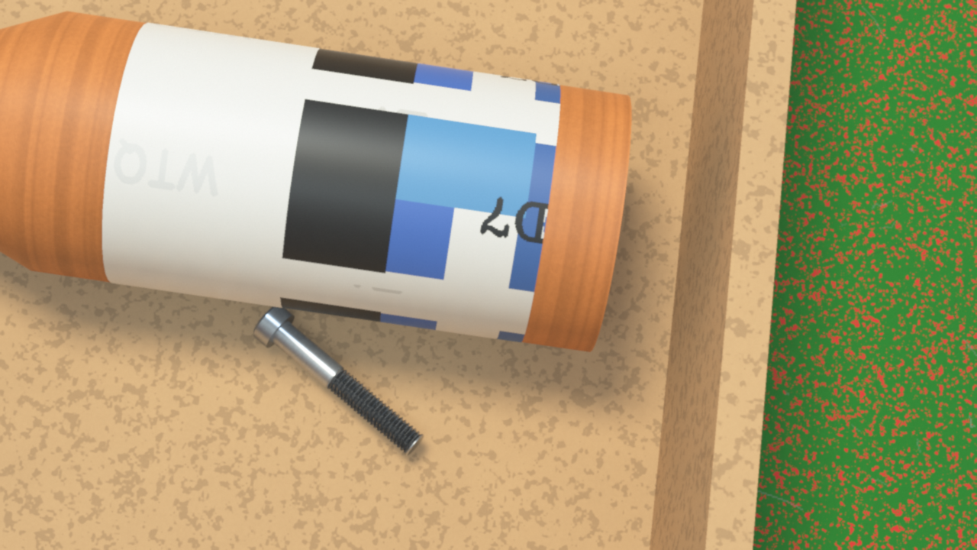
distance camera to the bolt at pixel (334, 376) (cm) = 41.4
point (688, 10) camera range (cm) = 45.9
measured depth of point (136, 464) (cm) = 41.1
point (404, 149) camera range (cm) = 38.0
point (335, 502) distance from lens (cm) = 41.2
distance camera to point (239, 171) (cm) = 37.8
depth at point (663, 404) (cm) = 42.5
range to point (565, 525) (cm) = 41.4
